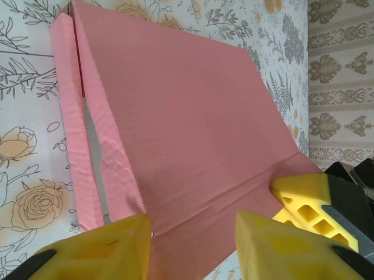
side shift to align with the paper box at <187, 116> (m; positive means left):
+0.003
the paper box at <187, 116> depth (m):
0.145
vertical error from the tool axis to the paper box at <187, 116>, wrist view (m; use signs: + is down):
-0.022
